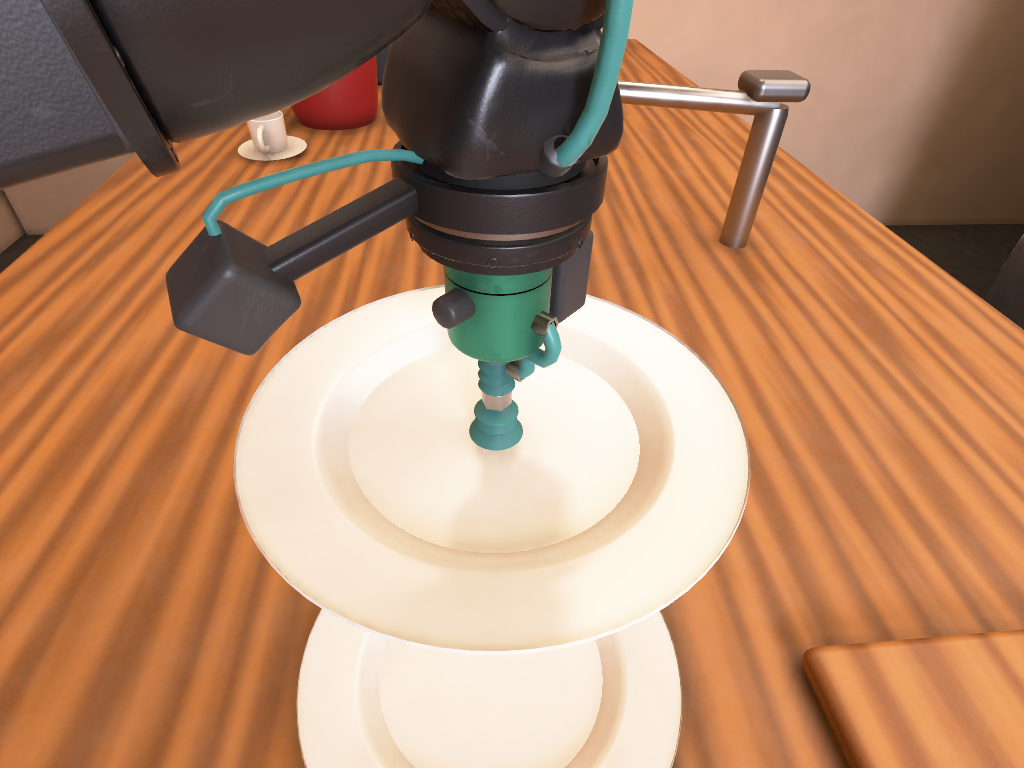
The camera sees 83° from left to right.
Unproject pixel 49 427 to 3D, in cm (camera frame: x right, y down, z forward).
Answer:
(-46.4, 4.4, 58.5)

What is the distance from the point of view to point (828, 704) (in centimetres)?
39.3

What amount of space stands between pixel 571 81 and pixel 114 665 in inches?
18.95

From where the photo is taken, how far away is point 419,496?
23.9 cm

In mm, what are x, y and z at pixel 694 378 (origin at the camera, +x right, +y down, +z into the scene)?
(89, -3, 283)

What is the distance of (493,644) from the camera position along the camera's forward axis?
18.0cm

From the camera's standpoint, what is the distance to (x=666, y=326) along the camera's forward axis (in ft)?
2.498

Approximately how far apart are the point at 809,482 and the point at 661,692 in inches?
10.95

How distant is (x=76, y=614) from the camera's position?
0.438m

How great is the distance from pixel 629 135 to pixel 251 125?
824mm

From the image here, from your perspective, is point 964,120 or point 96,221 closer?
point 96,221

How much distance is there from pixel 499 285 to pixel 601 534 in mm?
100

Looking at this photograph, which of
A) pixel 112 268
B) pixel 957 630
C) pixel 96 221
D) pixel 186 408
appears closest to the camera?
pixel 957 630

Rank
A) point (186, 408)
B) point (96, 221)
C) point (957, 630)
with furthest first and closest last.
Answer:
point (96, 221) > point (186, 408) > point (957, 630)

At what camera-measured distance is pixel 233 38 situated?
0.356 ft

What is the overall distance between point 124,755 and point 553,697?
27.6 centimetres

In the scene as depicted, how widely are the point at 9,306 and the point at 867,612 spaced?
1.007 metres

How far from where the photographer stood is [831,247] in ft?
3.135

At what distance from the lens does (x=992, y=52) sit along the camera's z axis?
8.779 ft

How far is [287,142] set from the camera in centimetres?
119.4

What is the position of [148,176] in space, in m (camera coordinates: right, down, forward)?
(-0.677, -0.386, 1.084)

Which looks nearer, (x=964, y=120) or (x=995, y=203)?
(x=964, y=120)

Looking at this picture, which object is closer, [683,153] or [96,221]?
[96,221]
